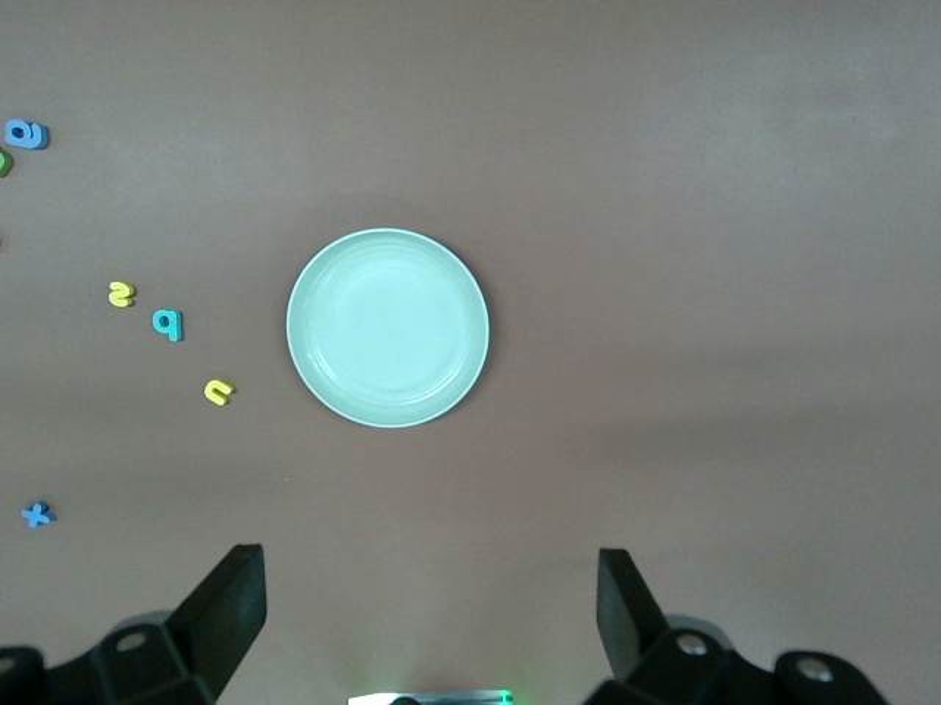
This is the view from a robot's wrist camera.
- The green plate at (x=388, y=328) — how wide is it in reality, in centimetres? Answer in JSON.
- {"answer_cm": 20.1}
